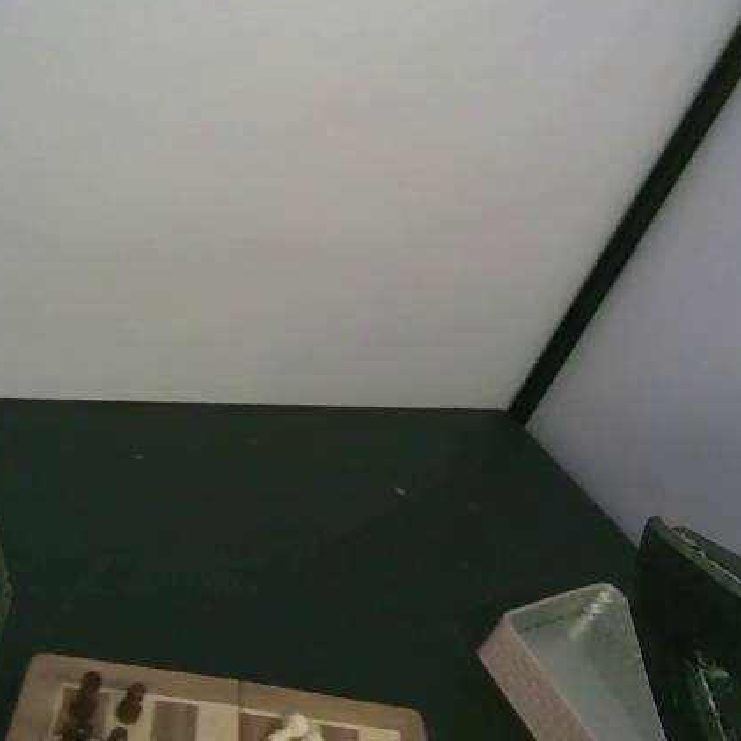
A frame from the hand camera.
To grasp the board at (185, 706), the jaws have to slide left.
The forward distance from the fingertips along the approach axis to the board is 23.0 cm.
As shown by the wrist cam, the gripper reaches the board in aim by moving down.
